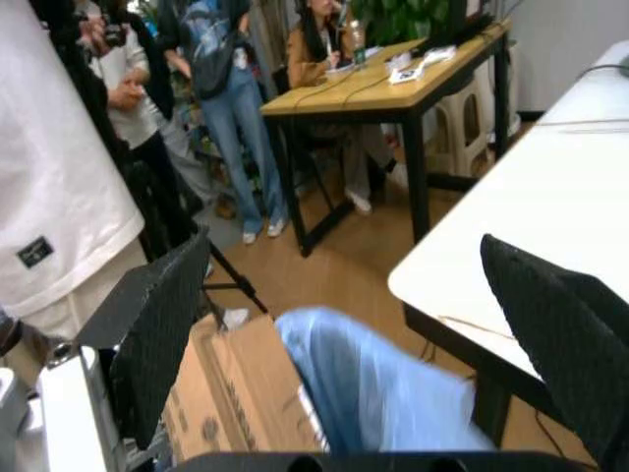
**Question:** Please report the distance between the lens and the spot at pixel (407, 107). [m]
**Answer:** 1.034 metres.

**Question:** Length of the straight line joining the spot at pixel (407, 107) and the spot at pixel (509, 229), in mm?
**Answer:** 723 millimetres.

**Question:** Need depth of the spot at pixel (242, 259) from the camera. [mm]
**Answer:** 2226 millimetres.

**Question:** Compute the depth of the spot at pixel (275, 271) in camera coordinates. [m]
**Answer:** 1.994 metres.

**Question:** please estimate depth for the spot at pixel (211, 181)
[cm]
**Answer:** 305.0 centimetres.

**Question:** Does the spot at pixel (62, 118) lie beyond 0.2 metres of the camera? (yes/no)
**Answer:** Yes.

